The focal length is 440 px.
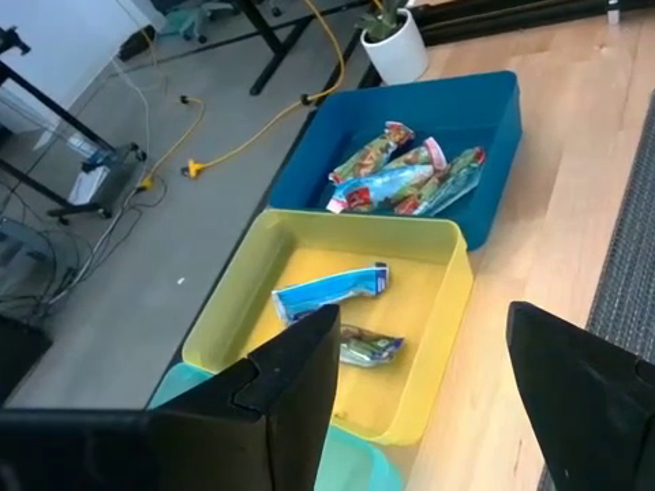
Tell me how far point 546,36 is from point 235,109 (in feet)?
8.838

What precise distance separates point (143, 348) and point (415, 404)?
1.995 m

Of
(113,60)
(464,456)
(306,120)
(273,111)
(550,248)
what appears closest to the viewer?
(464,456)

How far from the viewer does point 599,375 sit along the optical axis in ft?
0.212

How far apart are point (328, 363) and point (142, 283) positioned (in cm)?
250.2

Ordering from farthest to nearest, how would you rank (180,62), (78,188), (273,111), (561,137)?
1. (180,62)
2. (78,188)
3. (273,111)
4. (561,137)

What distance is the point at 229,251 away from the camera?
2.153 m

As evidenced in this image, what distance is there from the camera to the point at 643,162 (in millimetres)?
376

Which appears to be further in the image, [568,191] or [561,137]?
[561,137]

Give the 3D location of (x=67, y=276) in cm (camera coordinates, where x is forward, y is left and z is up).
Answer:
(287.2, 158.5, -19.0)

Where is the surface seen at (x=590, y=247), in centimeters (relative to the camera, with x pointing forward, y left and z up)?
(36.0, -22.8, -0.2)

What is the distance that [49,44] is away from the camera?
13.737 feet

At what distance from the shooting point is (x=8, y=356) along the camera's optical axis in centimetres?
247.9

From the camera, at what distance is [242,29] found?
381.9 centimetres

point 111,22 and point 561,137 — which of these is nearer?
point 561,137

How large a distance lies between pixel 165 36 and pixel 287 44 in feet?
7.313

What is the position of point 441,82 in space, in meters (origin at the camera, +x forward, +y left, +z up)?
(0.491, -0.130, 0.185)

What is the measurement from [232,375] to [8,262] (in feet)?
12.625

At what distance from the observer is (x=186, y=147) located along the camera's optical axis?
120.22 inches

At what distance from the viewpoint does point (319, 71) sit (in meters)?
2.710

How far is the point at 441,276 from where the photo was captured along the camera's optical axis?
1.390ft

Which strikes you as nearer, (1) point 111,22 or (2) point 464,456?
(2) point 464,456

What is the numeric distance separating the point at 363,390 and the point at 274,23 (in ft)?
11.947
